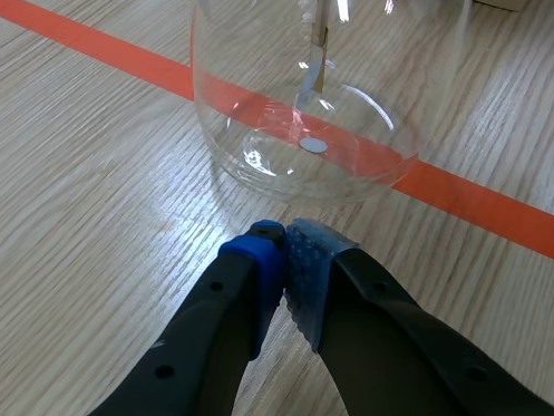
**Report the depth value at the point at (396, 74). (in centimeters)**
about 22 centimeters

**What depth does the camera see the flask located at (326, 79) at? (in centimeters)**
about 22 centimeters

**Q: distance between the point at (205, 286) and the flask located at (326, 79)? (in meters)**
about 0.16 meters

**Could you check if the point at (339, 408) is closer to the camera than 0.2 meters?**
yes

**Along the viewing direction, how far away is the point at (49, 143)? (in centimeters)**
about 20 centimeters

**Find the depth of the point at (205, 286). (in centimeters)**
about 9 centimeters

